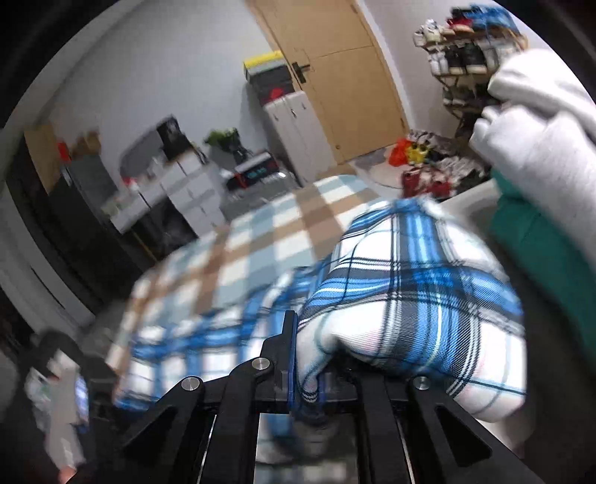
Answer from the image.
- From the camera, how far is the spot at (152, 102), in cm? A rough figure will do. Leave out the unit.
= 124
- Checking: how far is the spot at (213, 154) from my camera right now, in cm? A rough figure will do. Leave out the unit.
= 156
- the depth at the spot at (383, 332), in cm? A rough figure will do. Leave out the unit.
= 7
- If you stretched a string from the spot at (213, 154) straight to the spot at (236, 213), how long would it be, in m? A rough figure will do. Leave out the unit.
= 0.68
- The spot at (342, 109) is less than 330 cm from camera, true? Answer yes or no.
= yes
